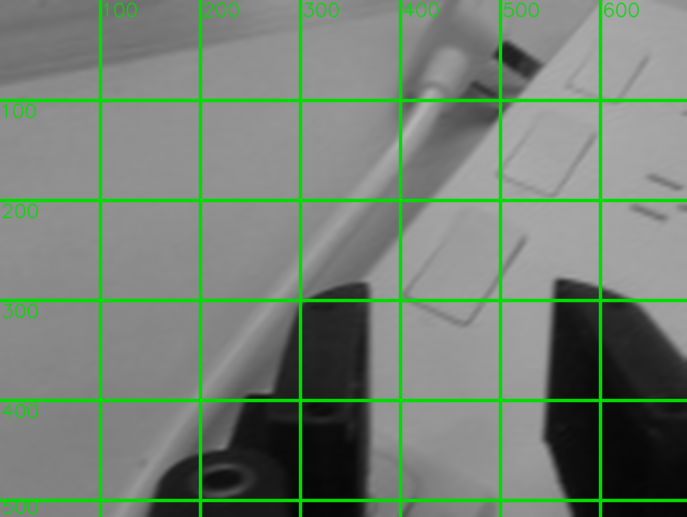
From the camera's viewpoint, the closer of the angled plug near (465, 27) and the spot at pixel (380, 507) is the spot at pixel (380, 507).
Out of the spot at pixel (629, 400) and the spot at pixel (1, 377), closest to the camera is the spot at pixel (629, 400).
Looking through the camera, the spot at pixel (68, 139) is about 224 millimetres away.
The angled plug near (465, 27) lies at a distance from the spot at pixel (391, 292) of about 96 millimetres.
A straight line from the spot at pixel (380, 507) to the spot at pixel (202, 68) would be 170 millimetres long.
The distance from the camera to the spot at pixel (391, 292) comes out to 154 millimetres.
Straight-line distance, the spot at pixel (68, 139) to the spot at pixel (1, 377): 80 millimetres.
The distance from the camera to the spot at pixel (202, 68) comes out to 252 millimetres.
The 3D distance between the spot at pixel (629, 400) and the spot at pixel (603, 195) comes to 110 millimetres.
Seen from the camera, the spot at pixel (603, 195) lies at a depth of 178 millimetres.
